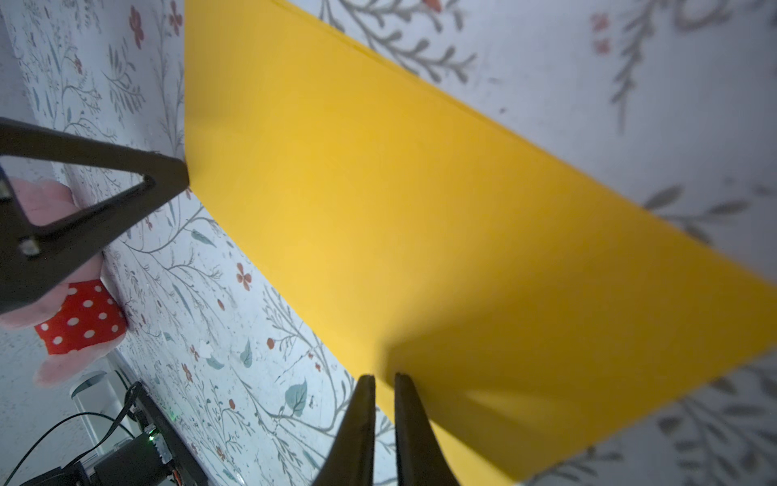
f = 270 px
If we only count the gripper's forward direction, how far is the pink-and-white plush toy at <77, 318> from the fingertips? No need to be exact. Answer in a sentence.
Looking down the gripper's axis, the fingertips are behind the pink-and-white plush toy at <77, 318> by 17 cm.
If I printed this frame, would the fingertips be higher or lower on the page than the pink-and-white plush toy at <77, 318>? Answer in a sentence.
The fingertips are lower in the frame.
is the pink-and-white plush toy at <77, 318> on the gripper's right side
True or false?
false
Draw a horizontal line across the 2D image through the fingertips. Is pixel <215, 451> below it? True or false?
True.
